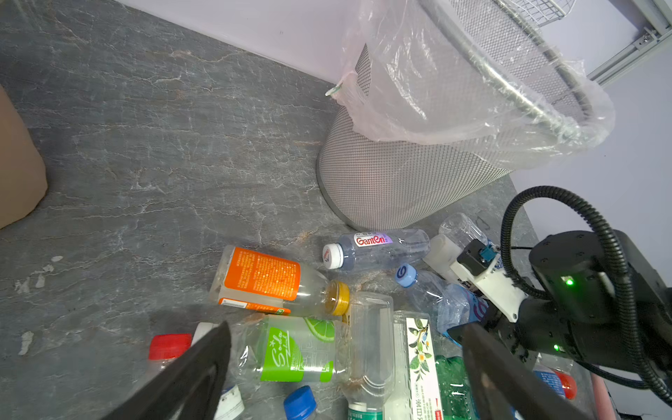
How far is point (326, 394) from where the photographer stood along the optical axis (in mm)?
286

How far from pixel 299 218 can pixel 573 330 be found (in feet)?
1.095

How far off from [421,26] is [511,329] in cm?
31.8

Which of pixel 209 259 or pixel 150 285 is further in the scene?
pixel 209 259

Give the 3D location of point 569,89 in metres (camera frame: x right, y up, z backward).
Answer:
(0.278, 0.134, -0.287)

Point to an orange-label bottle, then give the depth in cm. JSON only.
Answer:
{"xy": [261, 278], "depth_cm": 25.0}

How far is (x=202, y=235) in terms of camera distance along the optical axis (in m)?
0.300

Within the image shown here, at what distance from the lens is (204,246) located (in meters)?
0.295

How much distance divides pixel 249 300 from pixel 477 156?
10.47 inches

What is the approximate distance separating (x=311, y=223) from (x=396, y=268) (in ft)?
0.536

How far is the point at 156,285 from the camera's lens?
259 millimetres

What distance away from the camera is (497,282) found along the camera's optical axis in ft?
0.932

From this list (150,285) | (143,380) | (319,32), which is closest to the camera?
(143,380)

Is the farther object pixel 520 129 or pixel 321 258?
pixel 321 258

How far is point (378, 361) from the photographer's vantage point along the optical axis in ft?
0.888

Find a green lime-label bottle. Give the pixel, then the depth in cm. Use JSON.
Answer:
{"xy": [287, 354], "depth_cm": 23.4}

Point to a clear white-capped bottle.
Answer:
[375,245]

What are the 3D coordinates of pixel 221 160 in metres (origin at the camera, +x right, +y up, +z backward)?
(-0.178, 0.065, -0.353)

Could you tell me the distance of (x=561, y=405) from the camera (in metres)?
0.058

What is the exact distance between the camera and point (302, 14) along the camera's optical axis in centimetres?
45.8
